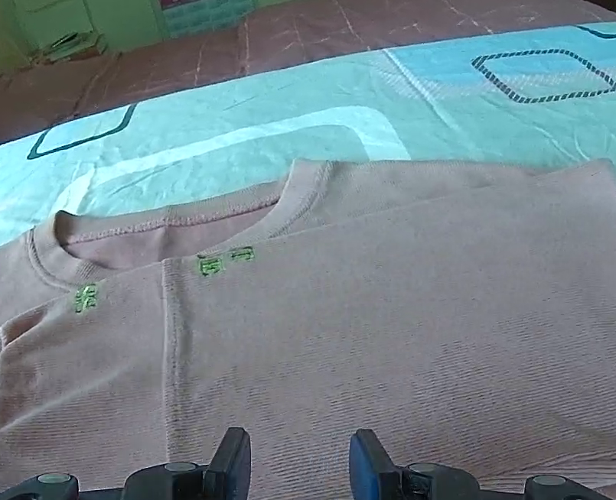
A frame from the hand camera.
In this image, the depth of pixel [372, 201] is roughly 323 mm.
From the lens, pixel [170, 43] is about 1809 mm away.
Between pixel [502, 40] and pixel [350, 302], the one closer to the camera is pixel [350, 302].
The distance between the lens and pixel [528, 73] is 447 mm.
